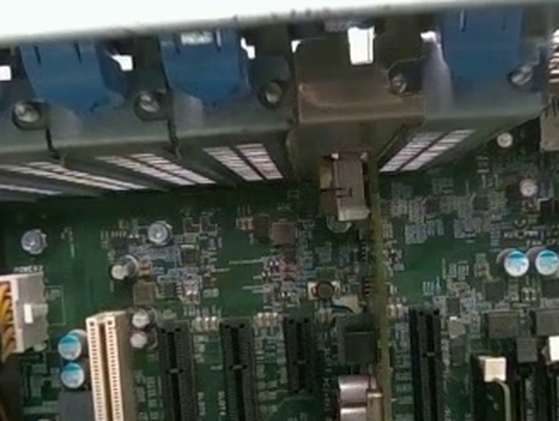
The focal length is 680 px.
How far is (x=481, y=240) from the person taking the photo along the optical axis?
0.22 m

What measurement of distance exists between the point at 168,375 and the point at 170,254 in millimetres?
39

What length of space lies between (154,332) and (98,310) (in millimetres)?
21

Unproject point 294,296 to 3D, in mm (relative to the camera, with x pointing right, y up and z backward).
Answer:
(5, -28, -219)

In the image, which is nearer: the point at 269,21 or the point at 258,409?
the point at 269,21

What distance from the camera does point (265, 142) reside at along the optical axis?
128 millimetres

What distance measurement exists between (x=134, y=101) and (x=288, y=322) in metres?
0.12

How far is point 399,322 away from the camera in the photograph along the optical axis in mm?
216

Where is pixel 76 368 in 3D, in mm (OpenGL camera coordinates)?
(-65, -51, -216)

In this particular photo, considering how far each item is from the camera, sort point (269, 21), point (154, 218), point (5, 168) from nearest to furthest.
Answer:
point (269, 21), point (5, 168), point (154, 218)

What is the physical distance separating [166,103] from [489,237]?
5.39 inches

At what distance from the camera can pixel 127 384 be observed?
214mm

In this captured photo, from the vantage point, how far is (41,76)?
4.01 inches

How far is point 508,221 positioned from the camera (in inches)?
8.49

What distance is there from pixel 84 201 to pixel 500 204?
0.14 metres

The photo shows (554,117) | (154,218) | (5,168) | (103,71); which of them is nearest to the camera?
(103,71)

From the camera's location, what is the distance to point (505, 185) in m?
0.22

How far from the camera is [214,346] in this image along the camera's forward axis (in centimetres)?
21.9

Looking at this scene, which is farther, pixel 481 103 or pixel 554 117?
pixel 554 117

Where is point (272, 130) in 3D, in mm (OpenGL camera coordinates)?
(-1, 13, -114)

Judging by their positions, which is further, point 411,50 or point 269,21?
point 411,50

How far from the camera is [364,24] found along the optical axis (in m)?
0.11

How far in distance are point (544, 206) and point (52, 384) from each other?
17.2cm
